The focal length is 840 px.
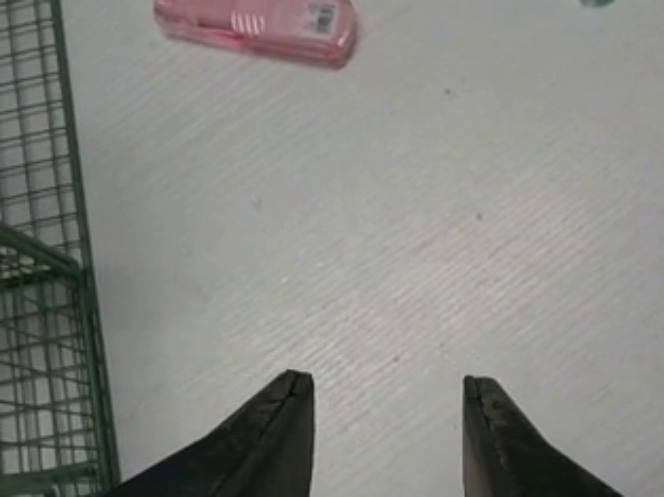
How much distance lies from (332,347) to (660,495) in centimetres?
13.5

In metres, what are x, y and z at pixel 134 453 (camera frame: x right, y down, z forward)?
(-0.076, 0.080, 0.329)

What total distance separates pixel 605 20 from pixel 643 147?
5.7cm

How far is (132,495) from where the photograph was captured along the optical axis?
91 mm

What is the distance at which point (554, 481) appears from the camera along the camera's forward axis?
0.298ft

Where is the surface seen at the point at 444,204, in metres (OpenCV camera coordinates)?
(0.045, -0.017, 0.331)

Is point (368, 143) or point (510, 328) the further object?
point (368, 143)

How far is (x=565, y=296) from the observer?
0.31 metres

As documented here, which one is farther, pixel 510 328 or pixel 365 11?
pixel 365 11

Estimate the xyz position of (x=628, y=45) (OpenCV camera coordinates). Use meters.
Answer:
(0.121, -0.082, 0.333)

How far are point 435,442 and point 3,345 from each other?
0.587ft

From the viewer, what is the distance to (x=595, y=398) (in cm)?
30.2

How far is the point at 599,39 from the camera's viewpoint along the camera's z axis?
1.100 feet

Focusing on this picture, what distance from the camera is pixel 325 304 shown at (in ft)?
1.08

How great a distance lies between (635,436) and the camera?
29.6 cm

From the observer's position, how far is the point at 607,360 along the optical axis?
0.999 ft

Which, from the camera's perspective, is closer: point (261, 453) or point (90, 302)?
point (261, 453)

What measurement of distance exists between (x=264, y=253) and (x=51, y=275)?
8.6cm

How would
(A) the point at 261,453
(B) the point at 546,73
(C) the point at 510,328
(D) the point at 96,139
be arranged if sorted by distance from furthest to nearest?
1. (D) the point at 96,139
2. (B) the point at 546,73
3. (C) the point at 510,328
4. (A) the point at 261,453

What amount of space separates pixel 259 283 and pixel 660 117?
0.566 feet

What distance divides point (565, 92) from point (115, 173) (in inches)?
7.40

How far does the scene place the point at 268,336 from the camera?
13.02 inches

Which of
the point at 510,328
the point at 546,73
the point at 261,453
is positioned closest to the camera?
the point at 261,453
